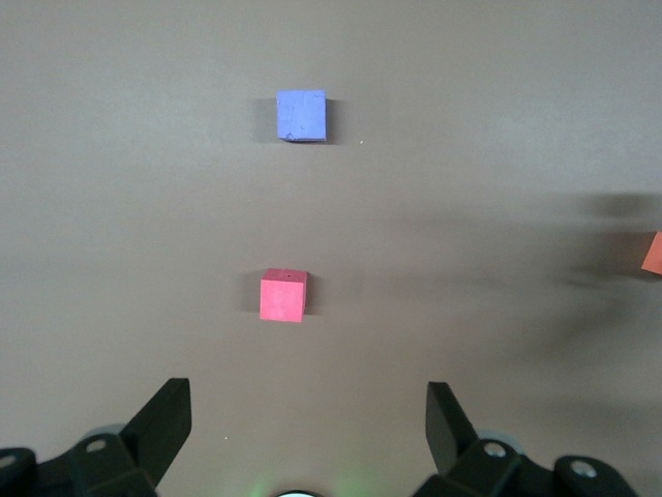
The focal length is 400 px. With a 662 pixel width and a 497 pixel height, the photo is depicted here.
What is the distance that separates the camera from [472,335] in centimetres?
63.4

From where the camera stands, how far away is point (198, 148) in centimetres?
57.8

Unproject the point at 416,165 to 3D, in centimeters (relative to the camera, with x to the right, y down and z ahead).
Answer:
(11.9, -12.7, 58.0)

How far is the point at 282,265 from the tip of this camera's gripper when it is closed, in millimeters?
456

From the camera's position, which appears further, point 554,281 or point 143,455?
point 554,281

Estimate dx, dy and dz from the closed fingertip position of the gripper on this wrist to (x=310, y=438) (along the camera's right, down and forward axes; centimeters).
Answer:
(-2.9, 25.1, 51.1)

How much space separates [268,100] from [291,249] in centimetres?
21.5

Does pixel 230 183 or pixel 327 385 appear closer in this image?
pixel 230 183

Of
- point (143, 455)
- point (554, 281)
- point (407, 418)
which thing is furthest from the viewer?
point (407, 418)

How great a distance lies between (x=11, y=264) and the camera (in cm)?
61.6

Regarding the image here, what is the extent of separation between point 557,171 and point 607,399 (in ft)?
1.274

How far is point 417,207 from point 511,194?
13.9cm

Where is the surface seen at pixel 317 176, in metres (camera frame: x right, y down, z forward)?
(-0.025, -0.111, 0.585)

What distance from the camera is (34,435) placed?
0.679 m

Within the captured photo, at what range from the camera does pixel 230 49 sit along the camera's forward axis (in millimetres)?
550

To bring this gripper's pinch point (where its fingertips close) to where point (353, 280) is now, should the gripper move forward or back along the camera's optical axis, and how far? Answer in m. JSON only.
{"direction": "forward", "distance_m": 0.453}

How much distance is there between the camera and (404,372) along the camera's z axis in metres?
0.648

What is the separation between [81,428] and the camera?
2.218ft

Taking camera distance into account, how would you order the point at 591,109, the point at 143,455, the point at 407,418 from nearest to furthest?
the point at 143,455
the point at 591,109
the point at 407,418

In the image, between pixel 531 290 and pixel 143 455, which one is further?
pixel 531 290

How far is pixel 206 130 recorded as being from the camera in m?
0.573

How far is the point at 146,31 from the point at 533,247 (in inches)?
25.03

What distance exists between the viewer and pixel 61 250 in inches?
24.07

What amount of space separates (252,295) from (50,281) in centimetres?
31.9

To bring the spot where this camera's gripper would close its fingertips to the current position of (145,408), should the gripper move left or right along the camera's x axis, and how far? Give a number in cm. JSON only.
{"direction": "left", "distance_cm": 4.8}

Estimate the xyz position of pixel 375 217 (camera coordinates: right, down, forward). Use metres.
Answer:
(0.062, -0.052, 0.597)

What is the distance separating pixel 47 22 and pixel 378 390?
721 millimetres
